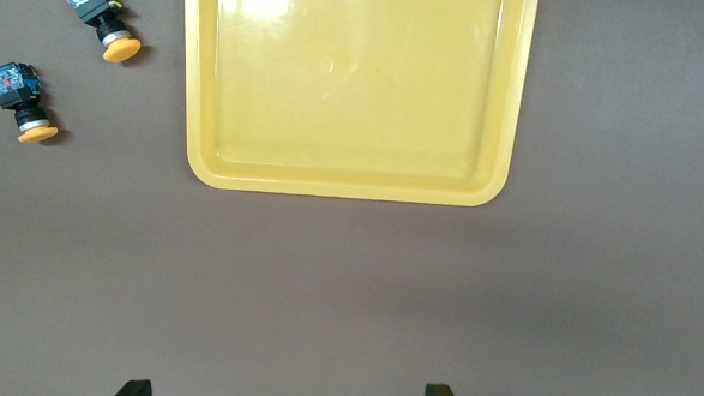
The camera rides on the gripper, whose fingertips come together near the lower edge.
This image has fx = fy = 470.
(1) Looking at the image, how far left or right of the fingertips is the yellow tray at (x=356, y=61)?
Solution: right by 4.9 cm
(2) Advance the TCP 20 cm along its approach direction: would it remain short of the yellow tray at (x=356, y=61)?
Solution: yes
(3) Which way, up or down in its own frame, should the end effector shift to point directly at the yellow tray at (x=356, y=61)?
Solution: up
